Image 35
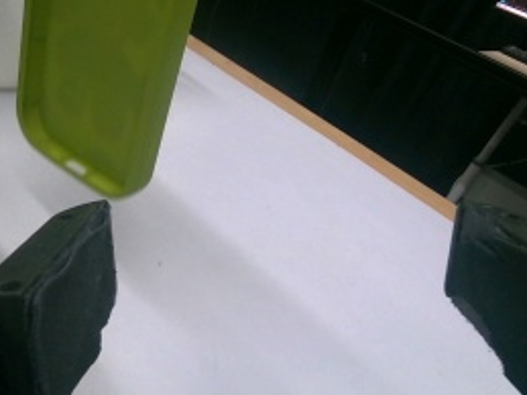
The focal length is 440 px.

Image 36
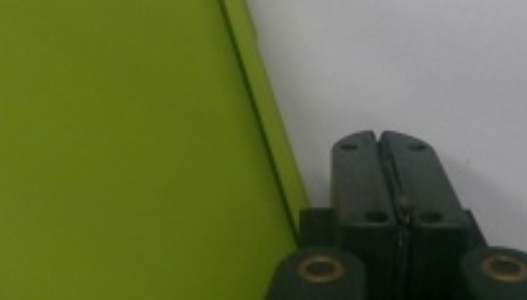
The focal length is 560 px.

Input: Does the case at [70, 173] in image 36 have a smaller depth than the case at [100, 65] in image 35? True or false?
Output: True.
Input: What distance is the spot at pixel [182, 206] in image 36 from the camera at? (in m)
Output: Roughly 0.106 m.
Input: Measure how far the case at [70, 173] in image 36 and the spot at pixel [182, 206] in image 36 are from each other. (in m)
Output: Roughly 0.029 m.
